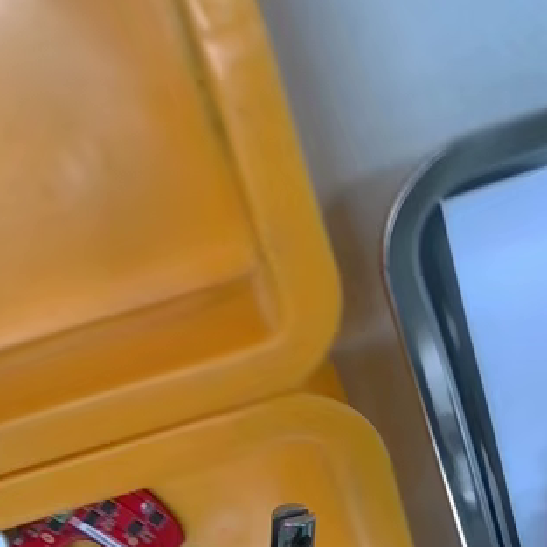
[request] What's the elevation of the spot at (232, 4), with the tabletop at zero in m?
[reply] It's 0.067 m up.
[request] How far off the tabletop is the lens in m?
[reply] It's 0.243 m up.
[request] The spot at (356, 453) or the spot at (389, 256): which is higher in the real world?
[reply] The spot at (356, 453) is higher.
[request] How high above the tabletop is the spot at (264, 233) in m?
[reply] It's 0.067 m up.
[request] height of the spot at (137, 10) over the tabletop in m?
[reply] Its height is 0.000 m.
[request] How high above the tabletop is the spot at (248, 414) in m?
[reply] Its height is 0.067 m.
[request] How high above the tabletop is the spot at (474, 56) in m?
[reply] Its height is 0.000 m.
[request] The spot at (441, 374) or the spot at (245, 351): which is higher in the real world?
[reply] The spot at (245, 351) is higher.
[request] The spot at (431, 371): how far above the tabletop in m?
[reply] Its height is 0.027 m.
